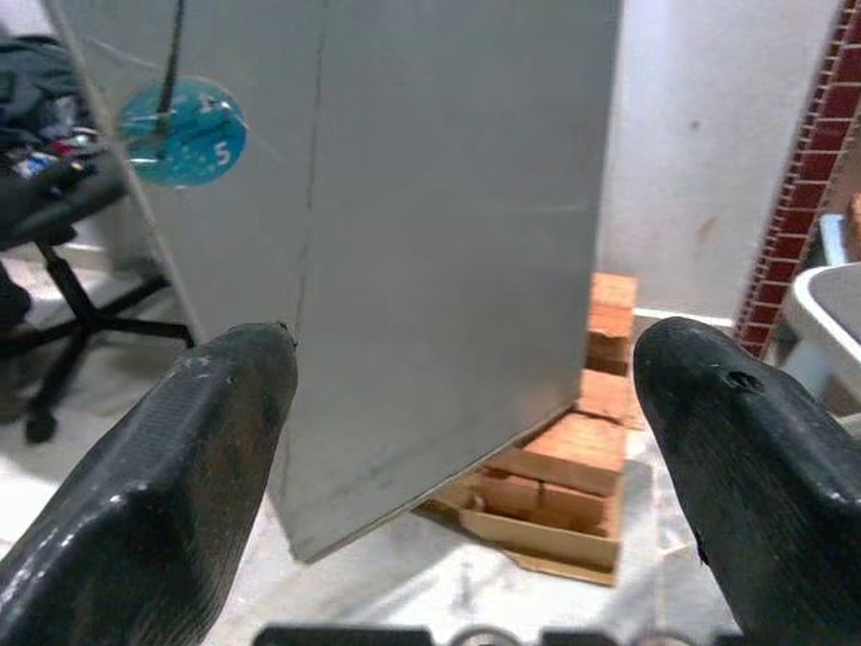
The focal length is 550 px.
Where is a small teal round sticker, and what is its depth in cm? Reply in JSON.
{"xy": [202, 141], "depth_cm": 34.6}
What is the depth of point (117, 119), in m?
0.313
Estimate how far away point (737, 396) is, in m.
0.072
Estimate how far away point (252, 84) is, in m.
0.351
